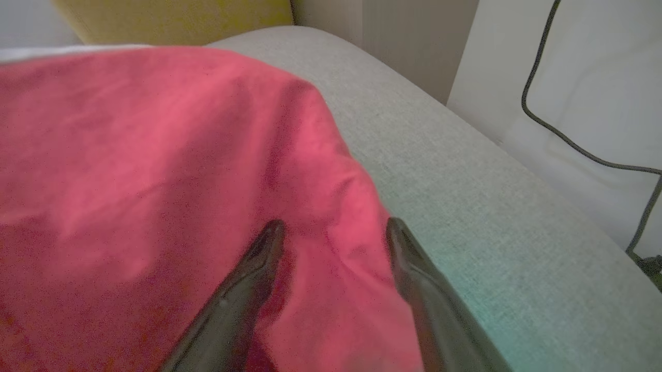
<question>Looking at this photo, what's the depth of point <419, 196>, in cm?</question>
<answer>Its depth is about 14.4cm.</answer>
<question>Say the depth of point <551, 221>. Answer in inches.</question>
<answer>Approximately 5.2in.</answer>
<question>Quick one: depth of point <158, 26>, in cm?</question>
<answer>It's about 32.5cm away.</answer>
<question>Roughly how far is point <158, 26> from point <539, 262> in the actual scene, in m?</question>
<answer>~0.471m</answer>
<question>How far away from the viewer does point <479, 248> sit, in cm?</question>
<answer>It's roughly 12.6cm from the lens.</answer>
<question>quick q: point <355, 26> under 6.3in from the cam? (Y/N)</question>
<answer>N</answer>
